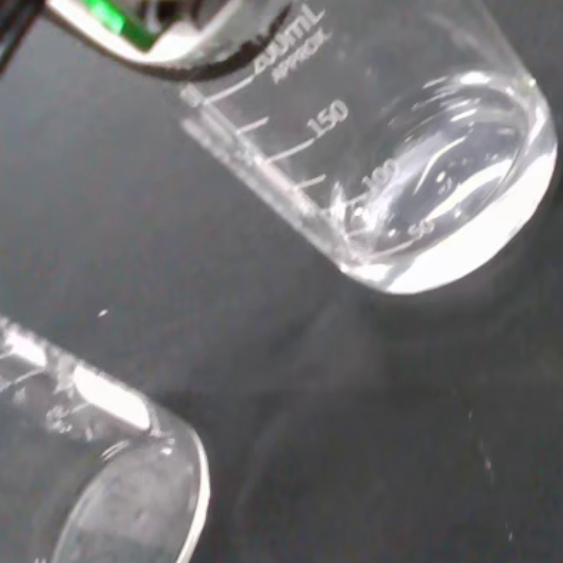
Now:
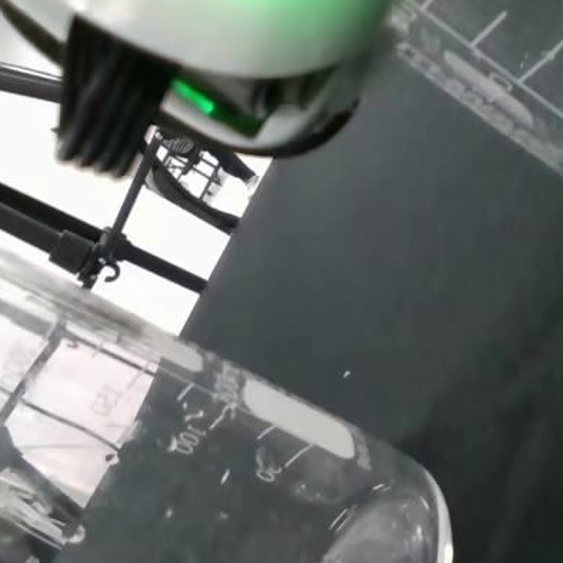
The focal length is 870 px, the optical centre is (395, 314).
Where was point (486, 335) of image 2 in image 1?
[242, 328]
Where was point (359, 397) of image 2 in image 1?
[119, 343]
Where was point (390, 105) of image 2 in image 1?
hidden
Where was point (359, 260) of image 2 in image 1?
[113, 202]
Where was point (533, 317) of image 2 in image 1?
[281, 329]
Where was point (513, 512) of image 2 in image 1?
[257, 471]
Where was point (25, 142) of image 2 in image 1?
out of view
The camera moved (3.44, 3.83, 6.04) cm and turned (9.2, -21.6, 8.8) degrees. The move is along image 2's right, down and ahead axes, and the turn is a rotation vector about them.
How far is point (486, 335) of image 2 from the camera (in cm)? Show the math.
Match in image 1: (242, 328)
Lens distortion: small
Without the rotation = (242, 328) rotated by (-9.2, 21.6, -8.8) degrees = (589, 469)
Parallax in y = 469 − 335 = 134 px
Pixels from centre = 469 − 314 = 155 px
Depth = (focal length × move down − pixels from centre × move ahead) ÷ parallax = (870 × 3.83 − 155 × 6.04) ÷ 134 = (3332.1 − 936.2) ÷ 134 = 2395.9 ÷ 134 = 17.9 cm
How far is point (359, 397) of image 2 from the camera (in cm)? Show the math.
Match in image 1: (119, 343)
Lens distortion: small
Without the rotation = (119, 343) rotated by (-9.2, 21.6, -8.8) degrees = (471, 498)
Parallax in x = 471 − 359 = 112 px
Pixels from centre = 471 − 395 = 76 px
Depth = (focal length × move right − pixels from centre × move ahead) ÷ parallax = (870 × 3.44 − 76 × 6.04) ÷ 112 = (2992.8 − 459.04) ÷ 112 = 2533.76 ÷ 112 = 22.6 cm
